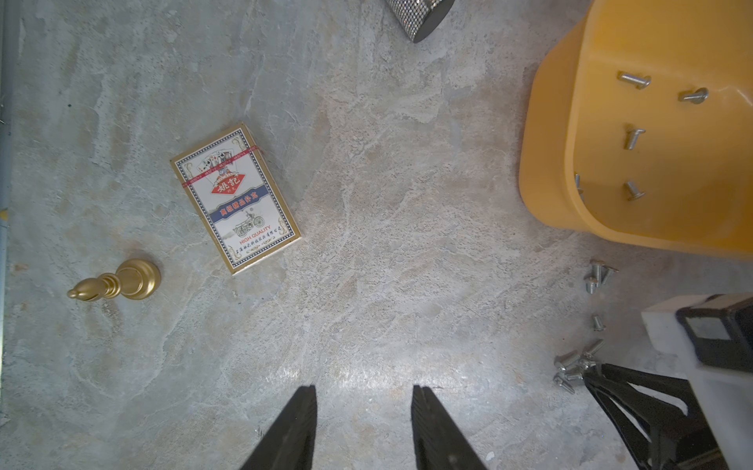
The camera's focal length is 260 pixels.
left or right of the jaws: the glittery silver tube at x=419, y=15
Should be right.
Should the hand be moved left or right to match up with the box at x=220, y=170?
left
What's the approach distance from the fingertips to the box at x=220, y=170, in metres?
0.125m more.
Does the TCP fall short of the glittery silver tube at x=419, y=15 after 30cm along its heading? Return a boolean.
false
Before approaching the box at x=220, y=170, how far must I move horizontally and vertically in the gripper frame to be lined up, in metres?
The in-plane displacement from the gripper axis to the box at x=220, y=170 amounts to 0.104m to the left and 0.047m up.
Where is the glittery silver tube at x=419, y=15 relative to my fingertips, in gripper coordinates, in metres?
Go 0.035m to the right, 0.138m up and 0.166m forward.
